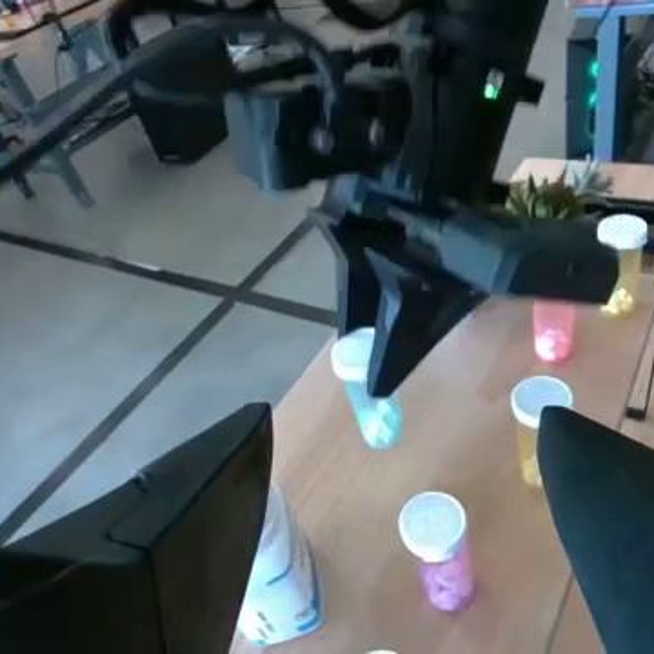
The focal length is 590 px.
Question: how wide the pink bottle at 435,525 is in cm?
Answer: ~2.2cm

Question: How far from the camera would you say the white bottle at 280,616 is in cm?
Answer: ~25.1cm

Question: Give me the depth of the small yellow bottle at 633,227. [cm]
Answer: ~34.1cm

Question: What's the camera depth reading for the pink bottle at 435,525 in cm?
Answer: ~23.1cm

